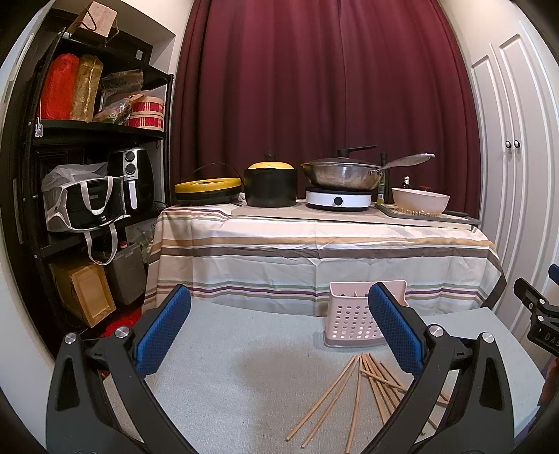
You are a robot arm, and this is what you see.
What distance separates the pink holder at x=353, y=321 from the camera?
Approx. 415 mm.

Depth reading at the wok at x=342, y=175?
Approx. 672 mm.

Determine whether the white bowl at x=419, y=201 or the black pot at x=271, y=185 is closer to the camera.
The white bowl.

Depth-wise, which is further back, the grey table at x=245, y=377 or the chopsticks at x=356, y=395?
The grey table.

Between the white bowl at x=419, y=201 and the spot at pixel x=236, y=197, what's the distance?
Approx. 718 mm.

